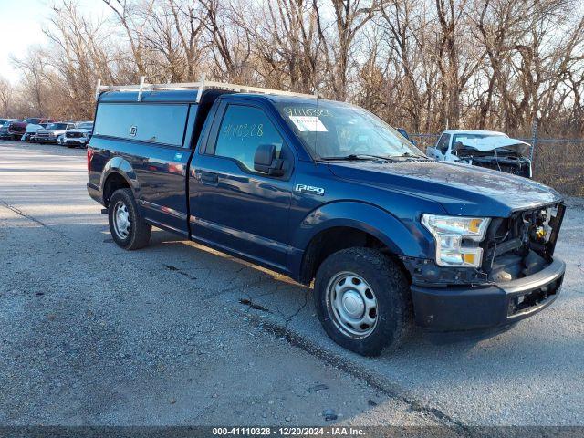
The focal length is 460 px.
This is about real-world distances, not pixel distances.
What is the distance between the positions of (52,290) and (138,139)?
7.08 ft

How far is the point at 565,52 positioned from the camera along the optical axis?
1925cm

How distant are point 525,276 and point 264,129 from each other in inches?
98.3

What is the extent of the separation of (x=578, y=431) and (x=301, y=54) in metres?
23.4

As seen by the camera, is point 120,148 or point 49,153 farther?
point 49,153

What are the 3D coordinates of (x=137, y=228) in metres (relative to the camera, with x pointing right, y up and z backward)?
(-2.02, -0.13, -6.00)

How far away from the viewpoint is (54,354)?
3.43 metres

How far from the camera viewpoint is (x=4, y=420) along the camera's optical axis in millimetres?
2672

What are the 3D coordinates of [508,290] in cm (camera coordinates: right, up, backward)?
(145, -48, -307)

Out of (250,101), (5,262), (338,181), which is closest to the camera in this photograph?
(338,181)

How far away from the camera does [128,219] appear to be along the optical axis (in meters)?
6.15

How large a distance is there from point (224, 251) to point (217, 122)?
1.32 m

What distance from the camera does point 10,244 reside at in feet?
21.2

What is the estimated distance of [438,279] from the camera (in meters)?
3.04

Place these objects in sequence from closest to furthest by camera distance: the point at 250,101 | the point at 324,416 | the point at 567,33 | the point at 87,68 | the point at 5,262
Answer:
1. the point at 324,416
2. the point at 250,101
3. the point at 5,262
4. the point at 567,33
5. the point at 87,68

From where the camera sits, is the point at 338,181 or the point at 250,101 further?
the point at 250,101

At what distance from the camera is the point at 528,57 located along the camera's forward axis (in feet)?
65.2

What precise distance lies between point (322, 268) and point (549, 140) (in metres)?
12.2

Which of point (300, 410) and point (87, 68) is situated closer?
point (300, 410)

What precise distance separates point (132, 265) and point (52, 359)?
7.57ft

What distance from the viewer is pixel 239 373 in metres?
3.24

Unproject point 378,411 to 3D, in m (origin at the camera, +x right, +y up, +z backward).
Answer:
(0.53, -1.19, -2.84)

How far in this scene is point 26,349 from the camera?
3.48 metres
